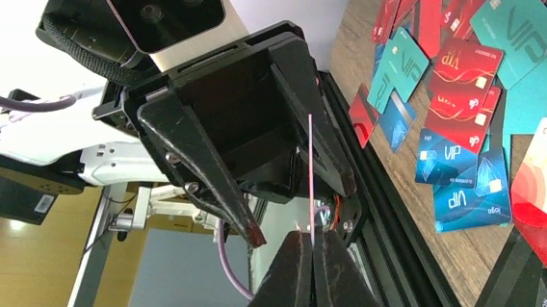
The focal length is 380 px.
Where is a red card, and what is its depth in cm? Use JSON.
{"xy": [467, 131], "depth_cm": 30.8}
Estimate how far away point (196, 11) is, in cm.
17.1
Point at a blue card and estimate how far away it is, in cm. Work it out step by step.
Pixel: (446, 164)
Opposite edges: (444, 184), (449, 141)
Span in the image = sqrt((449 - 444)^2 + (184 - 141)^2) = 43 px
Actual span ≈ 3.8 cm
Distance = focal length * actual span / span in the image = 380 * 3.8 / 43 = 33.6 cm
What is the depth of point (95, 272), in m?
0.84
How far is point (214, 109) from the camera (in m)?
0.19
